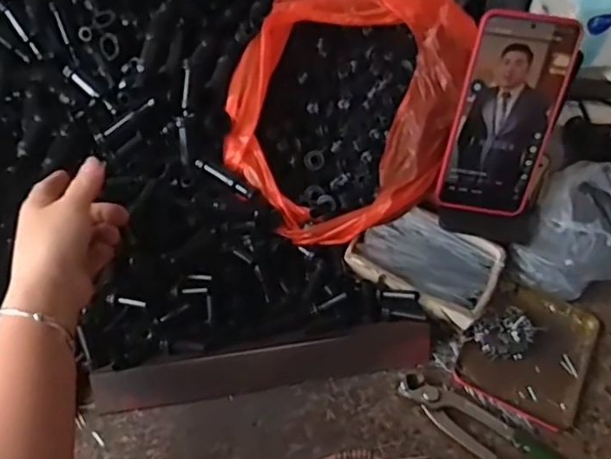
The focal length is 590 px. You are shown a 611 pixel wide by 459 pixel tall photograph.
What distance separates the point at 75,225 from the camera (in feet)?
1.301

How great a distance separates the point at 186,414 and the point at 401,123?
0.315 meters

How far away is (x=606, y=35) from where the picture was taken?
667 millimetres

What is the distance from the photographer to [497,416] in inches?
19.69

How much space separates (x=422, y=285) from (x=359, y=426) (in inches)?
5.30

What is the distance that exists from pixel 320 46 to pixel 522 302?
12.40 inches

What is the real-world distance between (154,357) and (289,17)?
0.336m

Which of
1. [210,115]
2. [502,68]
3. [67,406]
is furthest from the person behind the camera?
[210,115]

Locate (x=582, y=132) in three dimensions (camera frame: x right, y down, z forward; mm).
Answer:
(301, -105, 683)

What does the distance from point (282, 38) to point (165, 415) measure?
36.5 centimetres

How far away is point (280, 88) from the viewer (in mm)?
586

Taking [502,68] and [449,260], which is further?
[449,260]

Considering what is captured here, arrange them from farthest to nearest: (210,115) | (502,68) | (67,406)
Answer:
1. (210,115)
2. (502,68)
3. (67,406)

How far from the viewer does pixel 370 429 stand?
1.598ft

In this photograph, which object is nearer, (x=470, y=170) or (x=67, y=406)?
(x=67, y=406)

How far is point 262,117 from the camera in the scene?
0.578 metres

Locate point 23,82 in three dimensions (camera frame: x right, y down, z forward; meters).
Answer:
(-0.285, -0.148, 0.585)

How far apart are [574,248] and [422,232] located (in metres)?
0.132

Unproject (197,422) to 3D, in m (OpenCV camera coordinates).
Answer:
(-0.089, 0.160, 0.476)

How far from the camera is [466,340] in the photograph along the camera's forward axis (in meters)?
0.536

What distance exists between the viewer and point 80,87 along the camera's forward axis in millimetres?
565

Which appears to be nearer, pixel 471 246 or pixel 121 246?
pixel 121 246

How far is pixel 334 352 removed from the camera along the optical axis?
0.676m
